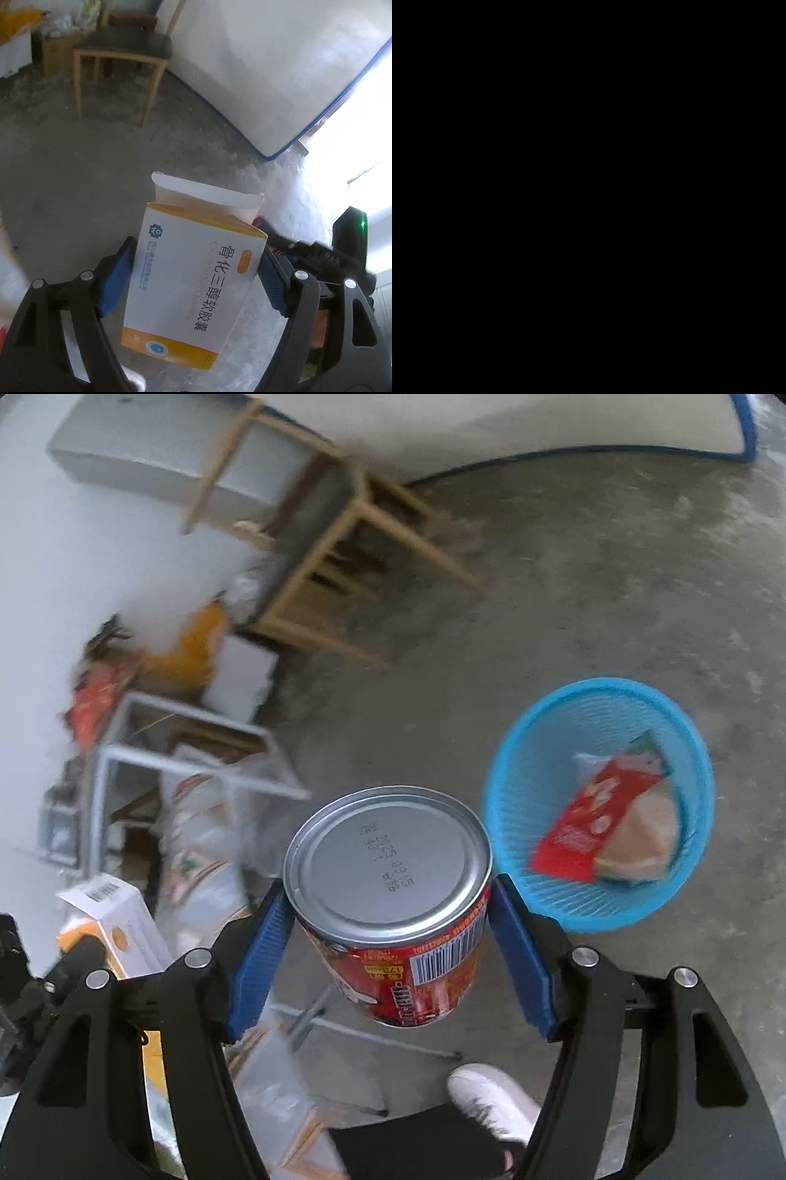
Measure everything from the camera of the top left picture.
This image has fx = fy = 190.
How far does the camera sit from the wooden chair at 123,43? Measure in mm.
approx. 494 mm
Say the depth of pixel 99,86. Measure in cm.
approx. 88.2 cm
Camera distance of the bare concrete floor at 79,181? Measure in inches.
approx. 24.5 in
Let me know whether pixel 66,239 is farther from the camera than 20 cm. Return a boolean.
true
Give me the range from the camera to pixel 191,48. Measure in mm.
approx. 978 mm
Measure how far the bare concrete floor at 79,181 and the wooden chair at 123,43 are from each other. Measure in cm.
approx. 58.0 cm
